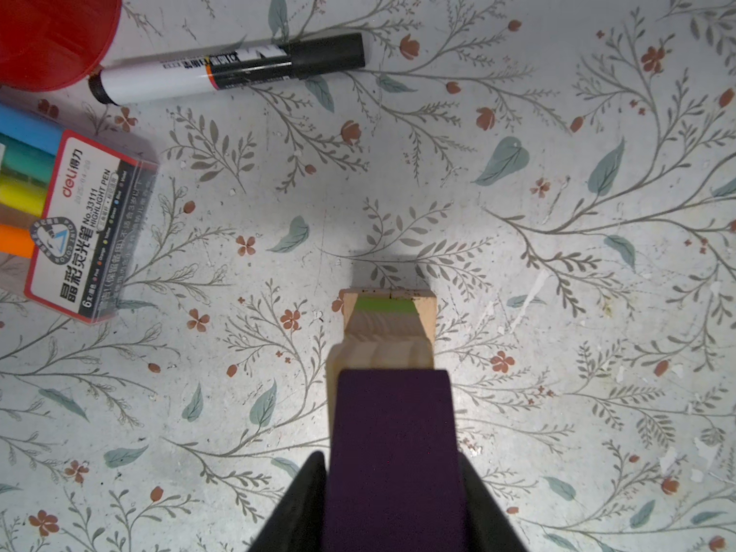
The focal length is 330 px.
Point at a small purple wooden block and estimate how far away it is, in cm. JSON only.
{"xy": [393, 534], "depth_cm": 6.4}
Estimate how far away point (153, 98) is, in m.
0.177
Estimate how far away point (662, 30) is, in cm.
18.0
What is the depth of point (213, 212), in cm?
19.5
